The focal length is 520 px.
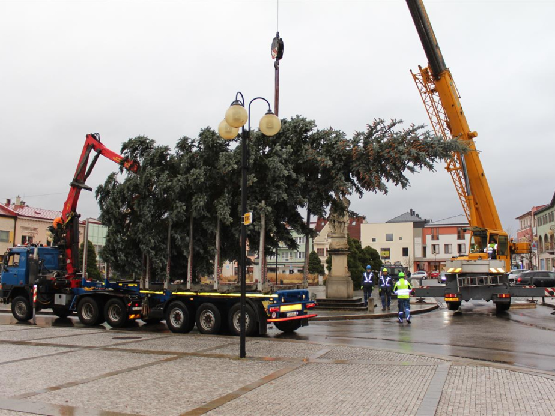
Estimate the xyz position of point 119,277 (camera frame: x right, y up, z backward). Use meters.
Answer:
(-7.36, -3.24, -24.25)

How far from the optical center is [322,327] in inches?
639

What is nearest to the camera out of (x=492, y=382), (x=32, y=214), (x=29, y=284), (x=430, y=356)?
(x=492, y=382)

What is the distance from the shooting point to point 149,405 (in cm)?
649

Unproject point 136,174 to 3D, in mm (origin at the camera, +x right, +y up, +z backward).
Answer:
(-6087, 1428, -22545)

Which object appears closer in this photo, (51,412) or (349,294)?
(51,412)

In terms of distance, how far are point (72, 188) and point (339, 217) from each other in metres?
11.2

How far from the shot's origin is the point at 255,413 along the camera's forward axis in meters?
6.08

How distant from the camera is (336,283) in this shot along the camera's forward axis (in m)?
22.8

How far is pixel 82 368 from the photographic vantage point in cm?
894

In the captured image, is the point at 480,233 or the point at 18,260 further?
the point at 480,233

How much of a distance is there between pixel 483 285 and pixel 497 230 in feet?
13.7

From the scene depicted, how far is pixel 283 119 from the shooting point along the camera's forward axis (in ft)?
72.4

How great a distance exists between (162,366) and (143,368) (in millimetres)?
328

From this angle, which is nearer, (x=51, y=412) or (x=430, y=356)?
(x=51, y=412)

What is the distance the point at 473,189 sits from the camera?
24090 mm

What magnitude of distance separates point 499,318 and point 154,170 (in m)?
14.5

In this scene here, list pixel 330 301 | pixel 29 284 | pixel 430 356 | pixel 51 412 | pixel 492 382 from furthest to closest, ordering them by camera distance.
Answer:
1. pixel 330 301
2. pixel 29 284
3. pixel 430 356
4. pixel 492 382
5. pixel 51 412

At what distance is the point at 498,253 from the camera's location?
74.1 feet

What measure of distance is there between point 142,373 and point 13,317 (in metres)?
14.4

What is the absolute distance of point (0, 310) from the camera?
78.1 ft

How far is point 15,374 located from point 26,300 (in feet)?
35.5

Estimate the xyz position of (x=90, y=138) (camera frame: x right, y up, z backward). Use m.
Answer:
(-7.73, 2.88, -21.55)
